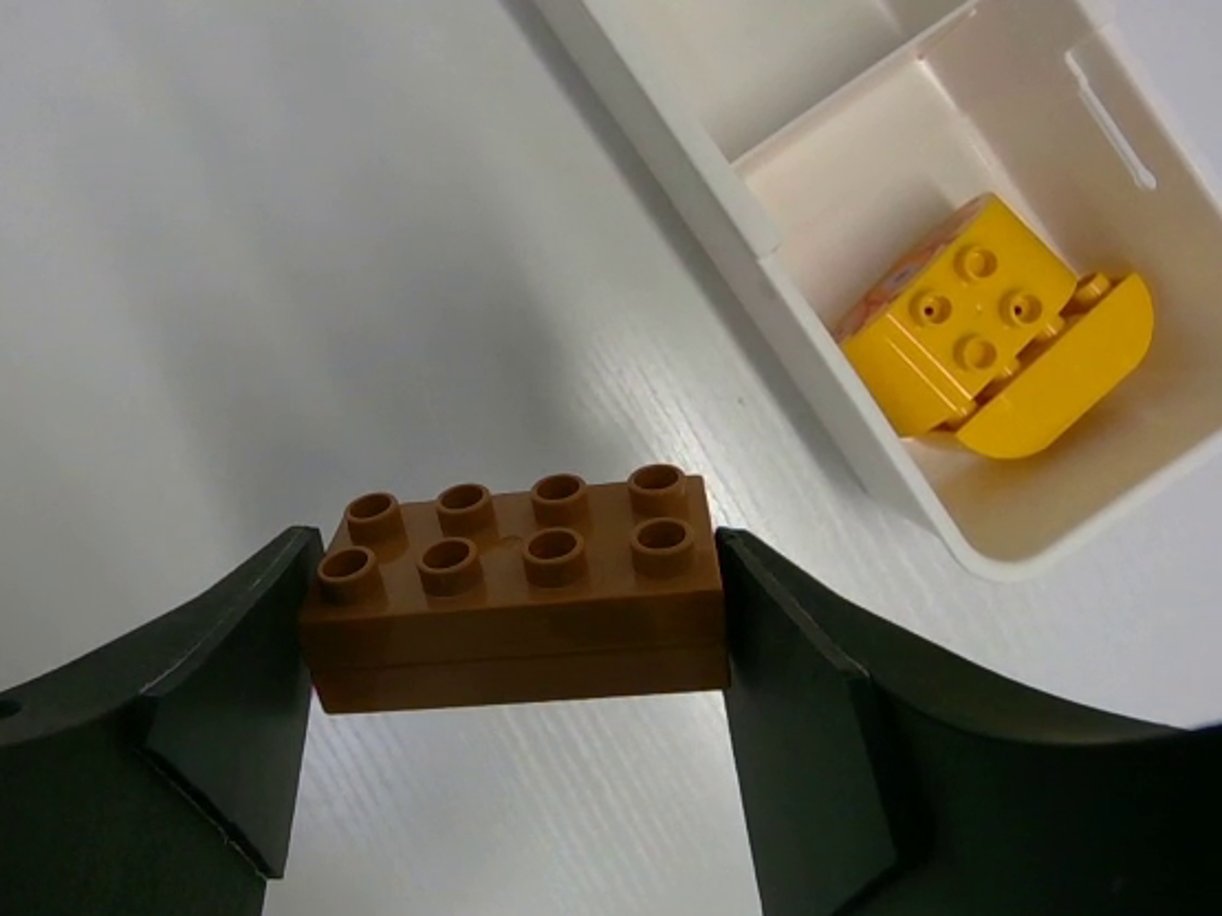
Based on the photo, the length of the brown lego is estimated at 61 mm.
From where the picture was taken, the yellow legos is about 214 mm away.
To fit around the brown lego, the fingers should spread 34 mm.
